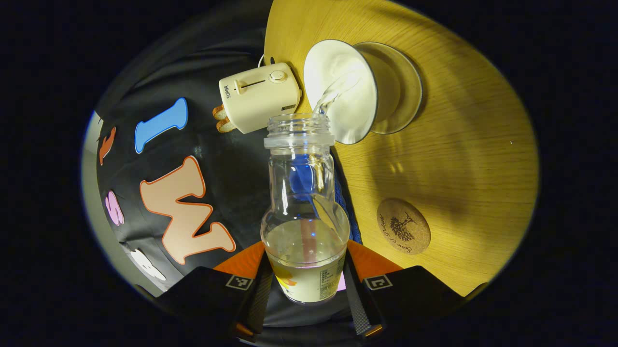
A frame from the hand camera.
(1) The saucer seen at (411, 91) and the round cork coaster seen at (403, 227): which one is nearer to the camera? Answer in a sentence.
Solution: Measured from the camera, the closer of the saucer seen at (411, 91) and the round cork coaster seen at (403, 227) is the saucer.
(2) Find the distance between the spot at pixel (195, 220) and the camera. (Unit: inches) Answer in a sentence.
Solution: Seen from the camera, the spot at pixel (195, 220) lies at a depth of 15 inches.
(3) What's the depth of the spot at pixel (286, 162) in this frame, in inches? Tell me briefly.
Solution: The depth of the spot at pixel (286, 162) is 3 inches.
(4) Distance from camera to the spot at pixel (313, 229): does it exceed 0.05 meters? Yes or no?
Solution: Yes.
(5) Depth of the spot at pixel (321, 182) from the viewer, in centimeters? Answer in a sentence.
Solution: In this image, the depth of the spot at pixel (321, 182) is roughly 9 centimeters.
